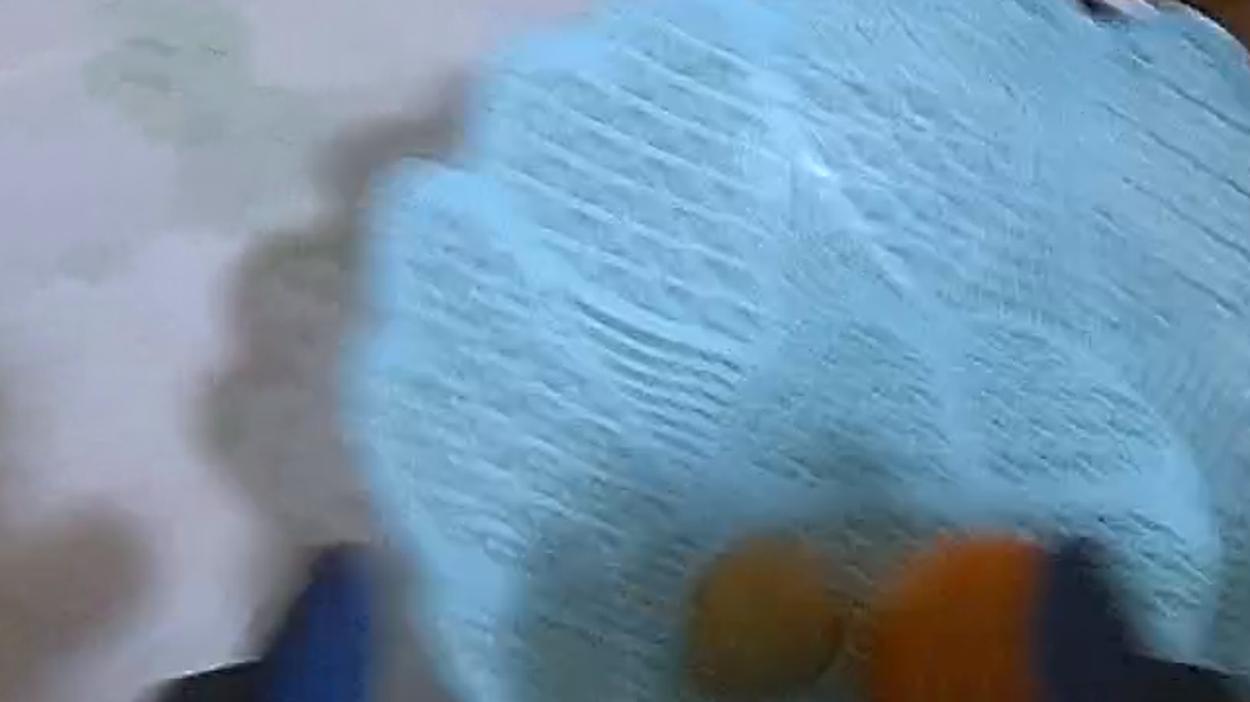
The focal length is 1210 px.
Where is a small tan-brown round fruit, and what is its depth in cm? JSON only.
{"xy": [765, 602], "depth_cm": 18.9}
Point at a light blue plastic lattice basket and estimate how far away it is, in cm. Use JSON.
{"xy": [863, 250], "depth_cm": 26.5}
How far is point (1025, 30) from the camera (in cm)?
26.8
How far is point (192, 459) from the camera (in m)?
0.219
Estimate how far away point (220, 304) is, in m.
0.247
